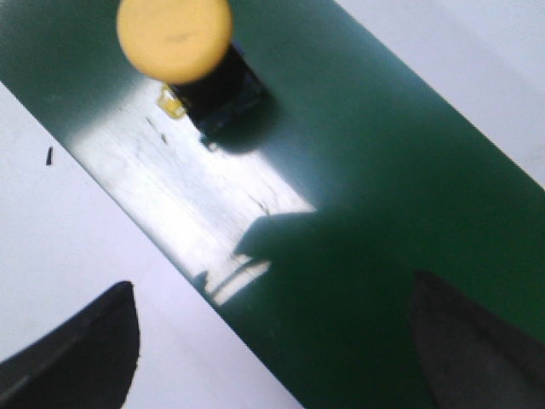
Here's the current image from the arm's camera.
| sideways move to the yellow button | Left 3 cm. |
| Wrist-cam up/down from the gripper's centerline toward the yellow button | Up. |
